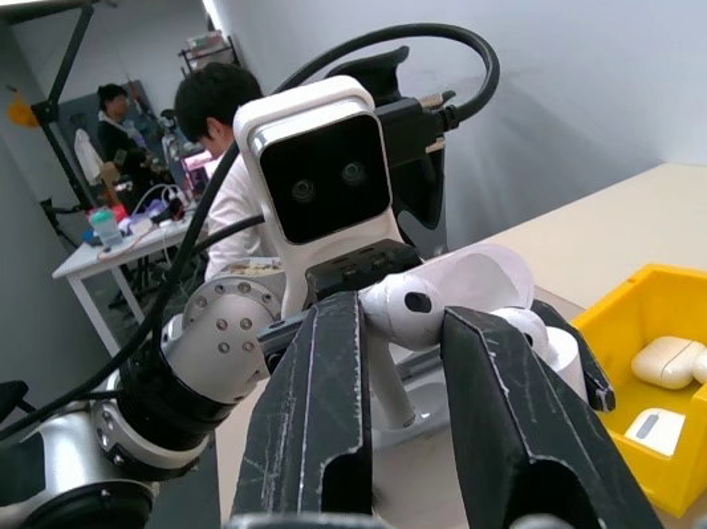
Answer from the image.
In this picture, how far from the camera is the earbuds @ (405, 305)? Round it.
4 in from the camera.
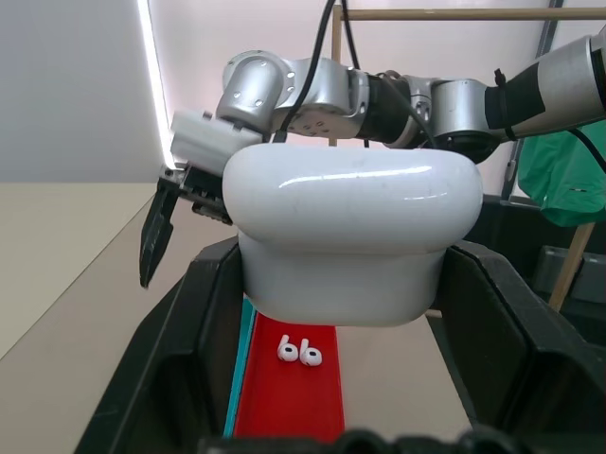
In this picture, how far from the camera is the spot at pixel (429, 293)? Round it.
4 in from the camera.
